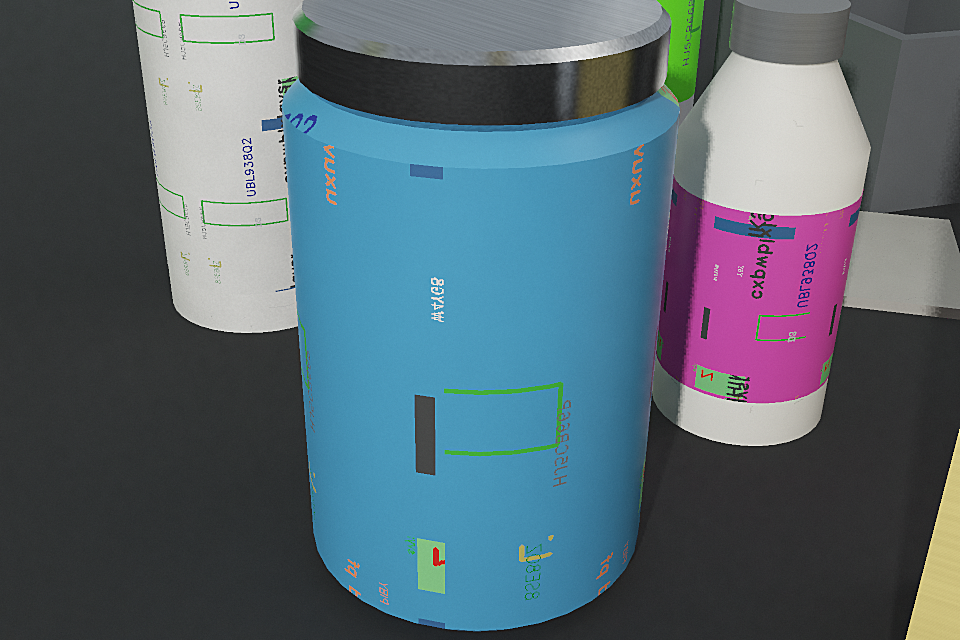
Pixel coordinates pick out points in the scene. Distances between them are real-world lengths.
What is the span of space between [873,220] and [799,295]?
0.18 meters

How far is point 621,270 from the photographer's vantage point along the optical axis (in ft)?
0.75

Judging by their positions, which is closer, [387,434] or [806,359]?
[387,434]

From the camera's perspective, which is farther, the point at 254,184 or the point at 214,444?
the point at 254,184

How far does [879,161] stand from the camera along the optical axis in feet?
1.57

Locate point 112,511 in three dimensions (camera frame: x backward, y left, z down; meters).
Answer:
(-0.305, 0.099, 0.052)

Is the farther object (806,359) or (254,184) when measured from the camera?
(254,184)

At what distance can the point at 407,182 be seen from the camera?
209 mm

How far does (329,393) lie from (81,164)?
13.21 inches

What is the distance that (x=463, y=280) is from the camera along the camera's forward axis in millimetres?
217

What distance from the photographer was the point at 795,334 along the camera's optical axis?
0.32 metres

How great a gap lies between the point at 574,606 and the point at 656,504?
0.06 meters

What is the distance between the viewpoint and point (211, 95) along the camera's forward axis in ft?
1.15

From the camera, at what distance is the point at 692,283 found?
1.056 feet

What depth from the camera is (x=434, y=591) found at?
0.838 feet

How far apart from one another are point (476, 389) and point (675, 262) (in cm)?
11.8

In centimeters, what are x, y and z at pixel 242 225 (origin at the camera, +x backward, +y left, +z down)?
(-37.3, 7.8, -3.1)
